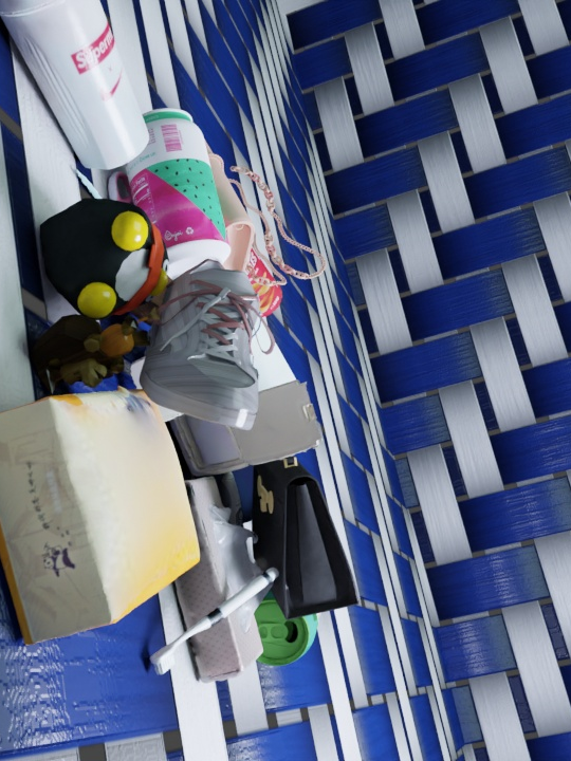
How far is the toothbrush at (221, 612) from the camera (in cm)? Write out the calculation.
Edge pixels: (153, 670), (274, 568)
Physical size across the view ≈ 13.6 cm
Apparent size = √((274 - 153)² + (670 - 568)²) = 158 px
Focal length ≈ 970 px
Depth = focal length · physical size / apparent size = 970 · 13.6 / 158 = 83.5 cm
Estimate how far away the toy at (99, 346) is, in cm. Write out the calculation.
Edge pixels: (29, 351), (149, 343)
Physical size across the view ≈ 8.9 cm
Apparent size = √((149 - 29)² + (351 - 343)²) = 120 px
Depth = focal length · physical size / apparent size = 970 · 8.9 / 120 = 71.9 cm
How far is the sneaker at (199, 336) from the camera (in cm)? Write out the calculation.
Edge pixels: (205, 261), (205, 421)
Physical size across the view ≈ 12.7 cm
Apparent size = 421 - 261 = 160 px
Depth = focal length · physical size / apparent size = 970 · 12.7 / 160 = 77.0 cm
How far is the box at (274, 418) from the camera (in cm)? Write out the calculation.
Edge pixels: (176, 440), (307, 388)
Physical size across the view ≈ 12.9 cm
Apparent size = √((307 - 176)² + (440 - 388)²) = 141 px
Depth = focal length · physical size / apparent size = 970 · 12.9 / 141 = 88.7 cm
